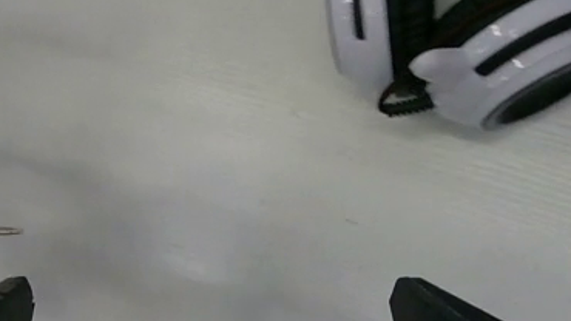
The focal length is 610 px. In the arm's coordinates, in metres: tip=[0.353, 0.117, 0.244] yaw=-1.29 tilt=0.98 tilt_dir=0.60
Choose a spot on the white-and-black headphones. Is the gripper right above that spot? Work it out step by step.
White-and-black headphones: at (503, 0)
Where the gripper would land: (388, 251)
Offset right in the image ≈ 0.070 m
Offset up in the image ≈ 0.113 m
Image right, in the arm's axes = (cos(yaw), sin(yaw)) = (cos(-1.29), sin(-1.29)) = (0.277, -0.961)
Image up, in the arm's axes = (-sin(yaw), cos(yaw)) = (0.961, 0.277)
Move = offset right × image right + offset up × image up = 0.070 × (0.277, -0.961) + 0.113 × (0.961, 0.277) = (0.128, -0.036) m
Goal = tip + move = (0.353, 0.117) + (0.128, -0.036) = (0.481, 0.081) m
Length of the move = √(0.128² + (-0.036)²) = 0.133 m
Lined up (within 0.02 m)? 0.133 ≥ 0.02, so no
